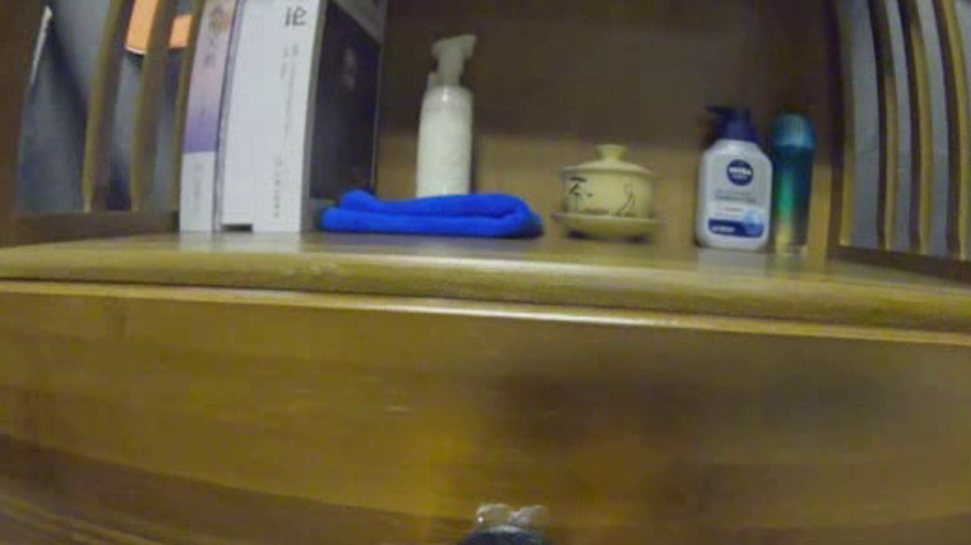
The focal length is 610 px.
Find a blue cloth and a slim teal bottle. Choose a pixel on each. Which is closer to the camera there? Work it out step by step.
Blue cloth: at (460, 214), depth ~ 37.8 cm
Slim teal bottle: at (793, 135), depth ~ 45.0 cm
Comparison: 37.8 < 45.0
Closer: blue cloth
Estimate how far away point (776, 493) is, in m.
0.135
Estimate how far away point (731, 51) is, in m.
0.464
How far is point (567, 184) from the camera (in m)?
0.448
